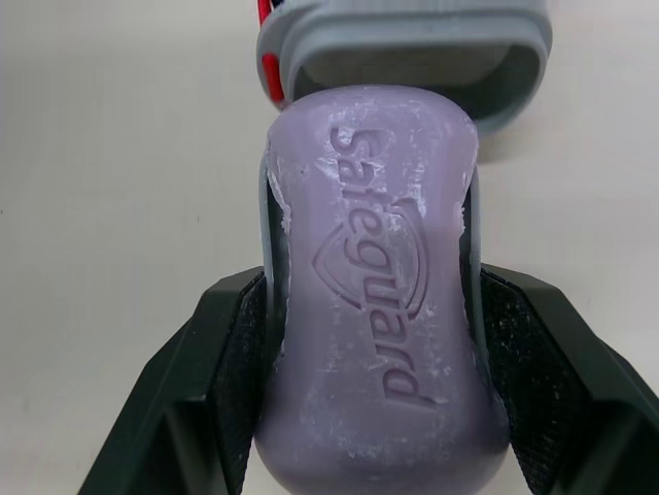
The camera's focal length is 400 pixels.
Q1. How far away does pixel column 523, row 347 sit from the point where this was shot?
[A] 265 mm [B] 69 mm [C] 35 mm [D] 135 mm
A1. B

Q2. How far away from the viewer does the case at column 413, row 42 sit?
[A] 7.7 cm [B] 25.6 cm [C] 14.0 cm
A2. A

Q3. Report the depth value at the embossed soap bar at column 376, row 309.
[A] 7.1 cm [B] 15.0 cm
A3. A

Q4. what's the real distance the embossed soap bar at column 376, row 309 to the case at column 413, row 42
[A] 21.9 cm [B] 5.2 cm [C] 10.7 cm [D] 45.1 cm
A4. B

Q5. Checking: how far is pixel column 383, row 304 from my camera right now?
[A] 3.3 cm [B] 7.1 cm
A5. B

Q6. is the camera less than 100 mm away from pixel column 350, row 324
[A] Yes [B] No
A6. A

